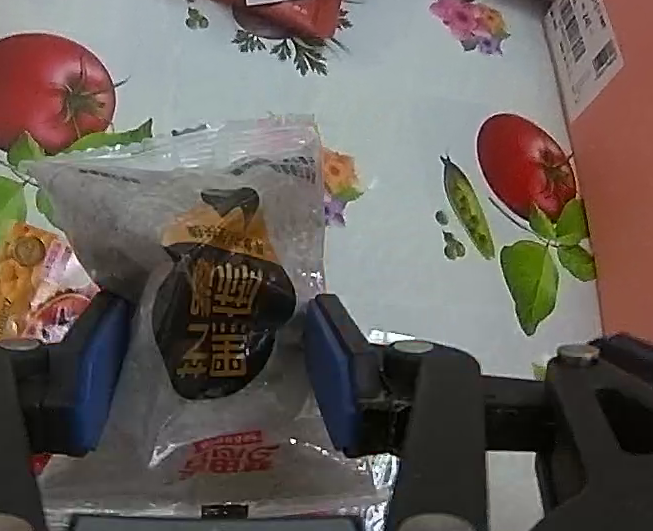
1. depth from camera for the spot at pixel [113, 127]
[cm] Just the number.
31.2
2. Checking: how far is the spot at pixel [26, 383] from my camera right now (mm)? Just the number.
99
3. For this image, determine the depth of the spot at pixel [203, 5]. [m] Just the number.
0.365
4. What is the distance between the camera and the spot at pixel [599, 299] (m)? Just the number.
0.383
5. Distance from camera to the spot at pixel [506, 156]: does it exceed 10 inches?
Yes
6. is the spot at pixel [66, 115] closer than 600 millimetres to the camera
Yes
